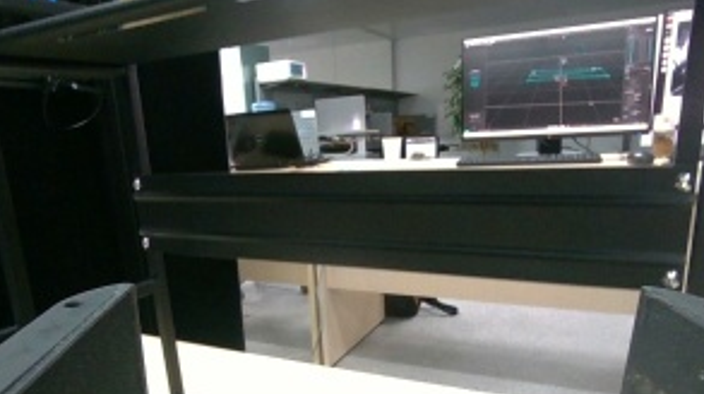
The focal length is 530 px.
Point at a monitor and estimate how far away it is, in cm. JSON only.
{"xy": [561, 80], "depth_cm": 186.3}
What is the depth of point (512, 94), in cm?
194.8
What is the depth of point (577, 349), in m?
2.11
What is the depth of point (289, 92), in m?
5.24
